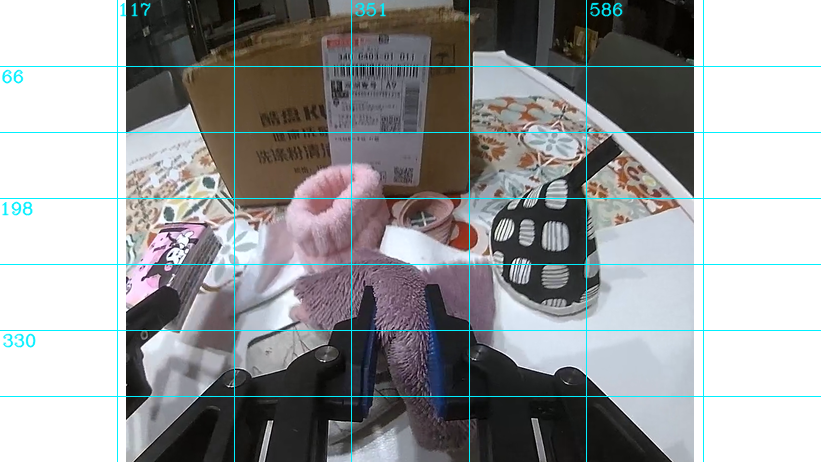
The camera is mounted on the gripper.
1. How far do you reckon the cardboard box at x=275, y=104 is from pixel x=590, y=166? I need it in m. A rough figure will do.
It comes to 0.22 m.
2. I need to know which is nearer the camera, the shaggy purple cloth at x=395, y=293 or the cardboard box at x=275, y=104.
The shaggy purple cloth, it seems.
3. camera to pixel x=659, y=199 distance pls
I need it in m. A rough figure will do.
The depth is 0.25 m.
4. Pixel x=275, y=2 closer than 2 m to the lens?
yes
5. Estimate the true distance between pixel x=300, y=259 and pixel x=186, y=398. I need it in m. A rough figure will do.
It's about 0.14 m.
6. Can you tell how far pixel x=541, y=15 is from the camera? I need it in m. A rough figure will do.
Its depth is about 2.01 m.
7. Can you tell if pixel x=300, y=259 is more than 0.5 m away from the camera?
no
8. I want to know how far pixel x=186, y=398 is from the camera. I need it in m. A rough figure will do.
It's about 0.15 m away.
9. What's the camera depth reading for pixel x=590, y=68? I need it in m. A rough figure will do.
0.46 m, roughly.
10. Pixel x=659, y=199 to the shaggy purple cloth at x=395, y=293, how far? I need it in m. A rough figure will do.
Roughly 0.31 m in a straight line.
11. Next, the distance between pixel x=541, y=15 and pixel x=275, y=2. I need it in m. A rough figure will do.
~2.14 m
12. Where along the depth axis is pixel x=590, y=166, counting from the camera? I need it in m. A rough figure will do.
Approximately 0.15 m.
